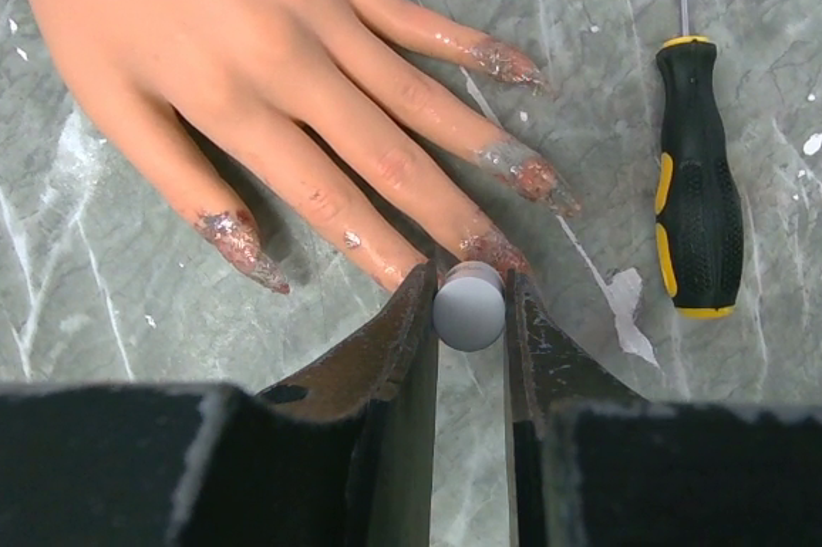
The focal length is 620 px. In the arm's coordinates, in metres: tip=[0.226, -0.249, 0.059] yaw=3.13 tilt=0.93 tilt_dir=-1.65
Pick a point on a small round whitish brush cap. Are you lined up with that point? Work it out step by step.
Small round whitish brush cap: pixel (468, 301)
Where the gripper would land if lowered vertically: (478, 281)
Error right in the image ≈ -0.003 m
Error up in the image ≈ -0.002 m
Image right, in the arm's axes = (cos(yaw), sin(yaw)) = (cos(3.13), sin(3.13)) = (-1.000, 0.012)
Image up, in the arm's axes = (-sin(yaw), cos(yaw)) = (-0.012, -1.000)
Move = error right × image right + error up × image up = -0.003 × (-1.000, 0.012) + (-0.002) × (-0.012, -1.000) = (0.003, 0.002) m
Target = tip + move = (0.226, -0.249) + (0.003, 0.002) = (0.229, -0.247) m
Length of the move = √(0.003² + 0.002²) = 0.004 m
Lined up (within 0.02 m)? 0.004 < 0.02, so yes
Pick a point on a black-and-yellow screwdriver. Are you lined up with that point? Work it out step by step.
Black-and-yellow screwdriver: pixel (698, 219)
Where the gripper would land if lowered vertically: (478, 281)
Error right in the image ≈ 0.064 m
Error up in the image ≈ 0.016 m
Image right, in the arm's axes = (cos(yaw), sin(yaw)) = (cos(3.13), sin(3.13)) = (-1.000, 0.012)
Image up, in the arm's axes = (-sin(yaw), cos(yaw)) = (-0.012, -1.000)
Move = error right × image right + error up × image up = 0.064 × (-1.000, 0.012) + 0.016 × (-0.012, -1.000) = (-0.064, -0.015) m
Target = tip + move = (0.226, -0.249) + (-0.064, -0.015) = (0.162, -0.264) m
Length of the move = √((-0.064)² + (-0.015)²) = 0.066 m
Lined up (within 0.02 m)? 0.066 ≥ 0.02, so no
